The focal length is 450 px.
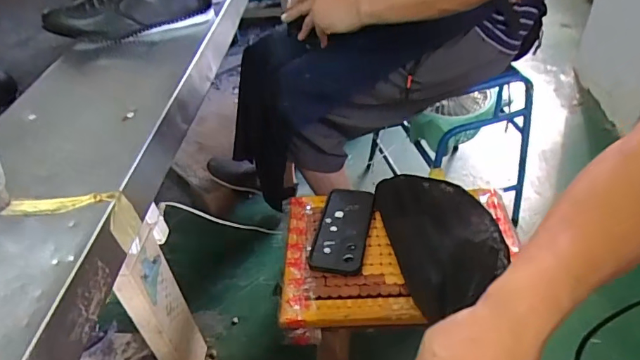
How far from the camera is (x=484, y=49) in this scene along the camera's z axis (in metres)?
0.874

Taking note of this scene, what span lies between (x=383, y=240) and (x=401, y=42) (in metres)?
0.379

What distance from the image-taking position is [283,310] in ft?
2.034

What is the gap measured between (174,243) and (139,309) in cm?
50.8

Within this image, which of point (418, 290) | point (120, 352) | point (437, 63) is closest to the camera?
point (418, 290)

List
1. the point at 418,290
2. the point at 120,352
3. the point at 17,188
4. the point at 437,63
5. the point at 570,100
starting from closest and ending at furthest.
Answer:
the point at 17,188 < the point at 418,290 < the point at 437,63 < the point at 120,352 < the point at 570,100

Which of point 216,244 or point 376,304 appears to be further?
point 216,244

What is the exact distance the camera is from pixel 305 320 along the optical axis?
0.606 m

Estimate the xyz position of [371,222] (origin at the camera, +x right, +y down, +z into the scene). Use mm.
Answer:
(82, 68, 718)

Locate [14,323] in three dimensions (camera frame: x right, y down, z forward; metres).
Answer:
(-0.236, 0.111, 0.349)

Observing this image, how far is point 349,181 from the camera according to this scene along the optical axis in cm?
155.5

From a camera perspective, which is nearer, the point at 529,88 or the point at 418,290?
the point at 418,290

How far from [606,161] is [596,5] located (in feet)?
4.969

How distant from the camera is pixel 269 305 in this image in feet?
3.893

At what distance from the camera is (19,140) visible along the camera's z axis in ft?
1.853

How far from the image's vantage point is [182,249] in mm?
1248

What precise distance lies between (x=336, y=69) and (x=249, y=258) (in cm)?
63.2

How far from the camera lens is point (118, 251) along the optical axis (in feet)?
1.433

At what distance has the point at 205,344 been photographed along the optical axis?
1057 millimetres

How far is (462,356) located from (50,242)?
364mm

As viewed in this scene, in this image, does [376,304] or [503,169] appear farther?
[503,169]

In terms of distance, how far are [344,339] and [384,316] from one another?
4.83 inches

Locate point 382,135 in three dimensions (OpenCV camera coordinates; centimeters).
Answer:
(18.0, -12.9, 130.7)
